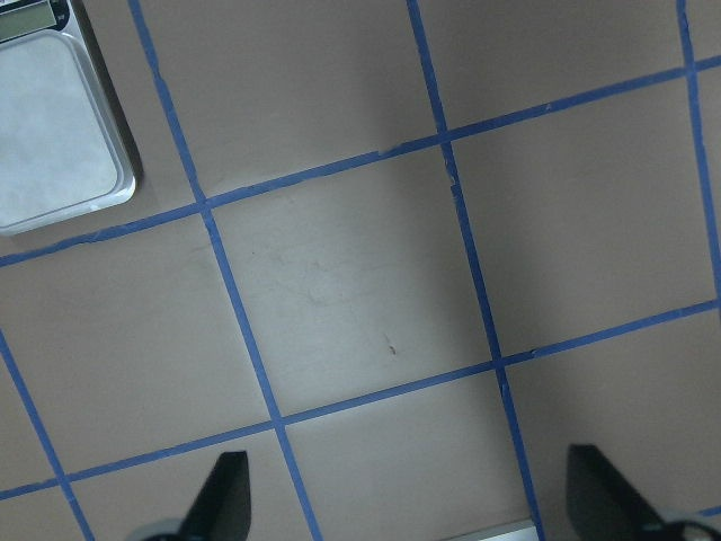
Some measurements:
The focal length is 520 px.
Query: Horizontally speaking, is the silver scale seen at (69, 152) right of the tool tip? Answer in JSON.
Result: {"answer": false}
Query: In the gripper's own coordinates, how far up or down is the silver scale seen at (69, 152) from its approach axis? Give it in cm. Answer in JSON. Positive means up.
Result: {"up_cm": 12.8}
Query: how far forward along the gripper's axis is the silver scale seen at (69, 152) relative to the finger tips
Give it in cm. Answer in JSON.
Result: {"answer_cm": 31.5}
